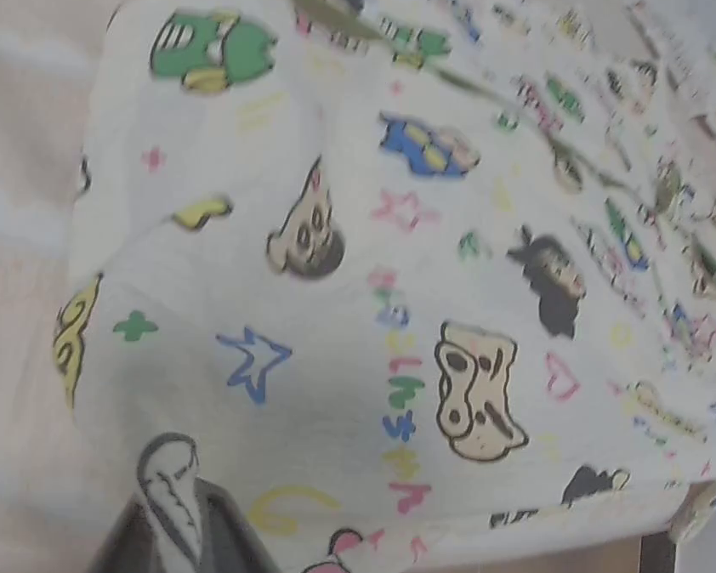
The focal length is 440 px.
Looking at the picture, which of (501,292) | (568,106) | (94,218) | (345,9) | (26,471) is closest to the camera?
(26,471)

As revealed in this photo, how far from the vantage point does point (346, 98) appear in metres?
0.19

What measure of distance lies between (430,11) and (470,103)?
0.10 metres

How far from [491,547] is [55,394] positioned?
17.7cm

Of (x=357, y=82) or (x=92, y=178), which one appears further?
(x=357, y=82)

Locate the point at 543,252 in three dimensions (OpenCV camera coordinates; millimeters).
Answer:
(90, -15, 220)

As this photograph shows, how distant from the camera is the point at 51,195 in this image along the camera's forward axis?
4.26 inches

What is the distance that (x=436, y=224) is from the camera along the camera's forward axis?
18.9cm

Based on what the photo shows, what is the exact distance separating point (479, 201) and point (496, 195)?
0.01 metres

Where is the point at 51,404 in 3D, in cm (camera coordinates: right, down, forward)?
(-7.7, 3.3, 9.4)

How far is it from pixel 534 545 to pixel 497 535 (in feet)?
0.12

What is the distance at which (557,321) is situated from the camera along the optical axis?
197 millimetres

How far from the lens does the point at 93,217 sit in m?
0.11

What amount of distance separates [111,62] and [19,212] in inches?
2.85

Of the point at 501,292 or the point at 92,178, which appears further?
the point at 501,292

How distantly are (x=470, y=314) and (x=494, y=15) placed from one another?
30.3 cm

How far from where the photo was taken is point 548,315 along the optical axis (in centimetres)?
19.4

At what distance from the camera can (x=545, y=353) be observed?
18.2cm

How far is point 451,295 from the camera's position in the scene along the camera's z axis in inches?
6.57

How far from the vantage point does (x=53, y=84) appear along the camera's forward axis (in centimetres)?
12.2

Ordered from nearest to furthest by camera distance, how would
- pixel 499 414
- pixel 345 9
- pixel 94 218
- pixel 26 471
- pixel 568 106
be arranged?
pixel 26 471 → pixel 94 218 → pixel 499 414 → pixel 345 9 → pixel 568 106

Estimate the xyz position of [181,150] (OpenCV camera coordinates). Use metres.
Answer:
(-0.051, -0.041, 0.122)

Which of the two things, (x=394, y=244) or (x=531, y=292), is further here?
(x=531, y=292)
